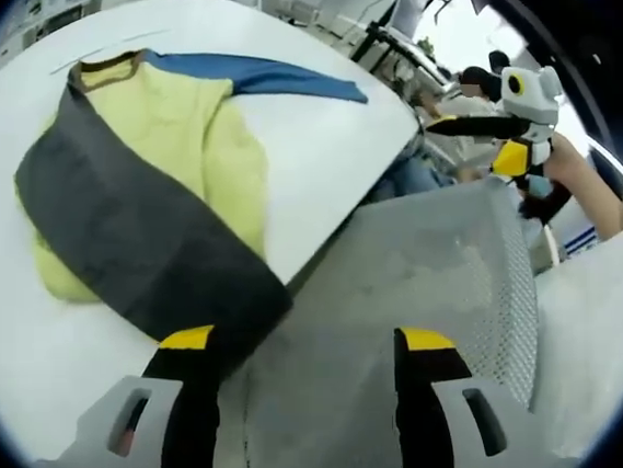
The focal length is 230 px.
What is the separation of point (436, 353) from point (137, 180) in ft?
0.76

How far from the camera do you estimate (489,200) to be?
0.16 metres

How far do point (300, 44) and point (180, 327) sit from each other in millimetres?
665

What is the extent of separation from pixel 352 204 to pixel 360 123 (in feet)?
0.64

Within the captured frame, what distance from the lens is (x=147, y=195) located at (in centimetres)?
14.6

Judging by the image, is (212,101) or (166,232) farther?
(212,101)

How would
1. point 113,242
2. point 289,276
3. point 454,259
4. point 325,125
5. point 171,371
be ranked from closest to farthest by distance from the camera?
point 171,371, point 113,242, point 454,259, point 289,276, point 325,125

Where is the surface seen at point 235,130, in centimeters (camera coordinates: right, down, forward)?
(-7.7, -10.5, 21.3)

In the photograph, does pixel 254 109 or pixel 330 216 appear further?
pixel 254 109

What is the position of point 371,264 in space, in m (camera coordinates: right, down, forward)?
(0.055, 0.028, 0.208)

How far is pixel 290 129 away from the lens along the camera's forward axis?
27.7 cm

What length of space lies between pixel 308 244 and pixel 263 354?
0.11 m

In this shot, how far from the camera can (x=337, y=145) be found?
0.30 m

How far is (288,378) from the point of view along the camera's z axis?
161 mm

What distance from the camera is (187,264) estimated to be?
13.5 centimetres

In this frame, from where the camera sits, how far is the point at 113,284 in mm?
103

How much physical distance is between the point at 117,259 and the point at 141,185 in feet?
0.23

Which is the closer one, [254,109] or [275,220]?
[275,220]

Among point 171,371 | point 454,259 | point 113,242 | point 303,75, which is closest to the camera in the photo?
point 171,371

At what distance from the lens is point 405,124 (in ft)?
1.54

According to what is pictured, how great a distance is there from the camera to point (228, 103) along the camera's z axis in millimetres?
229

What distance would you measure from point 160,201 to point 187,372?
0.13 m

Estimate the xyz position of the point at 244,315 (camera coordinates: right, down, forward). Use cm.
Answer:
(-4.8, 5.8, 15.5)
